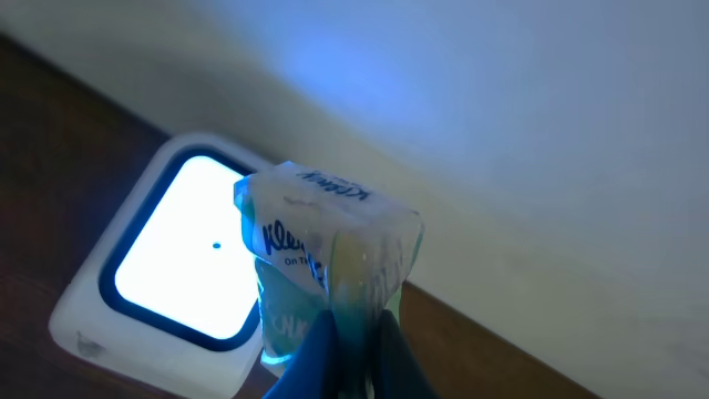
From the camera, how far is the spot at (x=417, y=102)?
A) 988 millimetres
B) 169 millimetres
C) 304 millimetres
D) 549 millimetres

B

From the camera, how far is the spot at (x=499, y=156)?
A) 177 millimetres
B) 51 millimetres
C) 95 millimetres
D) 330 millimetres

A

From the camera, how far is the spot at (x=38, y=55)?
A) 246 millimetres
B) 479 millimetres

A

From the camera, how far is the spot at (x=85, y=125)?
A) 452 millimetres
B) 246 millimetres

B

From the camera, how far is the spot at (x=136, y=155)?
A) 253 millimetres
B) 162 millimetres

A

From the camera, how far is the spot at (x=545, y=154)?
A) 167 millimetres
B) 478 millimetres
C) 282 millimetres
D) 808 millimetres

A

